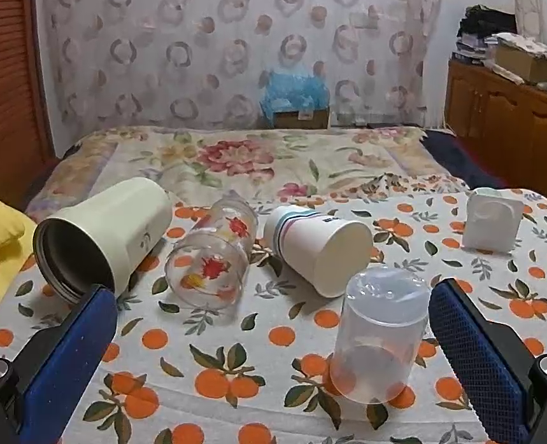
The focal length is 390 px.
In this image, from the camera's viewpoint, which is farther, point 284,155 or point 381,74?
point 381,74

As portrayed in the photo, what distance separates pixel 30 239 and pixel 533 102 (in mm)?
1907

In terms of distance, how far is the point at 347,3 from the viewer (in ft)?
6.283

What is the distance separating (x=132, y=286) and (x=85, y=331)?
0.886 feet

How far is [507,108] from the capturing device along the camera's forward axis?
164.2 centimetres

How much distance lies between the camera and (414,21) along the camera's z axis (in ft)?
6.396

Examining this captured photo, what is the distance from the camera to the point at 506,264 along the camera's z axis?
36.8 centimetres

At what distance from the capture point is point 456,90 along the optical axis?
2.123m

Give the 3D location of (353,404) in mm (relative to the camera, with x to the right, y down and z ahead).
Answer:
(54, 127, 246)

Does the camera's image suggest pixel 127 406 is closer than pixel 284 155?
Yes

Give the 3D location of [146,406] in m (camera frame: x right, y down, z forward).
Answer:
(-0.086, 0.130, 0.240)

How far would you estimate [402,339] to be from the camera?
0.213m

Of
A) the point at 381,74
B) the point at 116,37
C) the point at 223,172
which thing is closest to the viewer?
the point at 223,172

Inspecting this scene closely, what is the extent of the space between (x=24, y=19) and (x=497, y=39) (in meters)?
2.131

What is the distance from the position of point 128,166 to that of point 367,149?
84.1 cm

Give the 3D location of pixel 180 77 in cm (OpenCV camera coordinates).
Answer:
(-52.7, -80.5, 205.3)

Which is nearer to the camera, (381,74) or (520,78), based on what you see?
(520,78)

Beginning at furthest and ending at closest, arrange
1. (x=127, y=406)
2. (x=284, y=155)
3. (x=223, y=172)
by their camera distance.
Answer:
(x=284, y=155) → (x=223, y=172) → (x=127, y=406)

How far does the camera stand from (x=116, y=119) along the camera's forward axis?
212.6 centimetres

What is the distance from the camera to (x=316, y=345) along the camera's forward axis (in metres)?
0.294

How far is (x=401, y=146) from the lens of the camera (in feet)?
4.681

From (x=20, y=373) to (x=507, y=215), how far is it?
0.433 metres

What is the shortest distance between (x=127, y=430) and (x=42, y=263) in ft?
0.564
